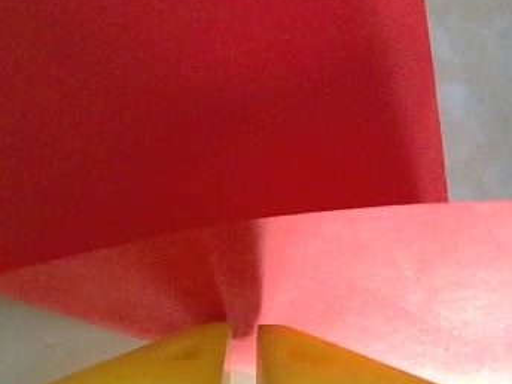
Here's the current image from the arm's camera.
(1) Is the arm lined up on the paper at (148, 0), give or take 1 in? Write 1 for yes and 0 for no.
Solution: 0
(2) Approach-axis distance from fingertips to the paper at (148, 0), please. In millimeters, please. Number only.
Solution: 17
